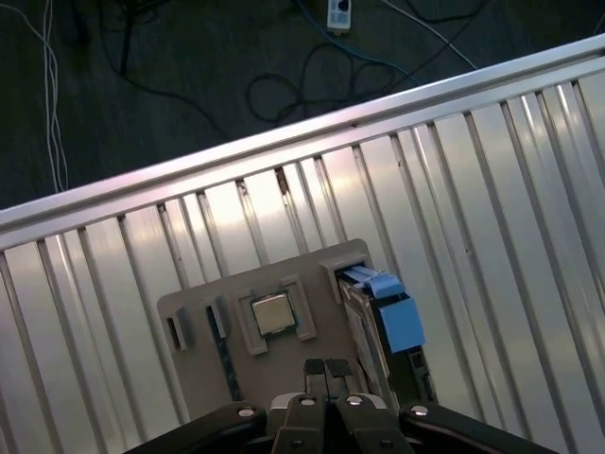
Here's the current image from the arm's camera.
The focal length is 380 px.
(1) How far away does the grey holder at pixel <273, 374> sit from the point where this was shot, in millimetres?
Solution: 353mm.
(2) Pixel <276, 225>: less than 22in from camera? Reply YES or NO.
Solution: YES
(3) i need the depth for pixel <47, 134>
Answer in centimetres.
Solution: Somewhere near 119.4cm.
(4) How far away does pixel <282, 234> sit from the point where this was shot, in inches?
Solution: It's about 14.5in away.
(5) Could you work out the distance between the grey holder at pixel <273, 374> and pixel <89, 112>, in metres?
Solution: The distance is about 1.191m.
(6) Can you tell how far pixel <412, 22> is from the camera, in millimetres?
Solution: 1240mm or so.
